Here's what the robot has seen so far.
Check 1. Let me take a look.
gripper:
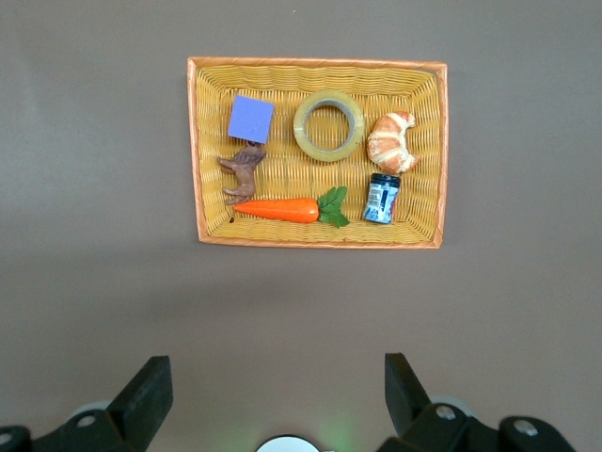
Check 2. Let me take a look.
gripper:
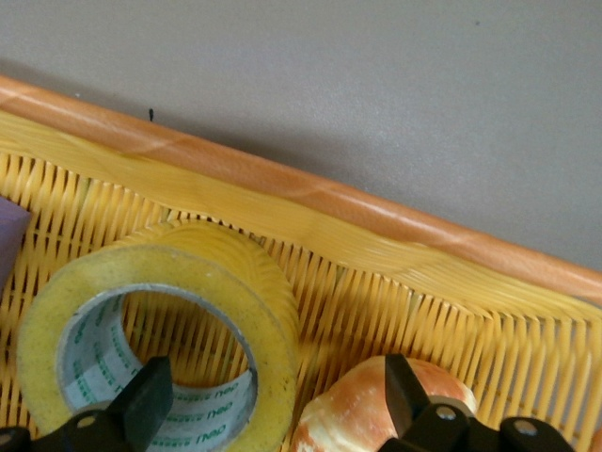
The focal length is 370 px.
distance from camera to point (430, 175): 18.1 centimetres
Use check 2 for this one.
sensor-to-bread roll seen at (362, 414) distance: 16.3 centimetres
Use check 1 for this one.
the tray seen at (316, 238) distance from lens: 59.7 centimetres
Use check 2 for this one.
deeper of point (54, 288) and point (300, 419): Point (300, 419)
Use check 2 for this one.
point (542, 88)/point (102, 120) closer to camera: Point (102, 120)
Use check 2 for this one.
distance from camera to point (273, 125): 17.6 centimetres
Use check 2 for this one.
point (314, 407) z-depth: 17.7 centimetres
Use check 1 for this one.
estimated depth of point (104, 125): 61.3 centimetres
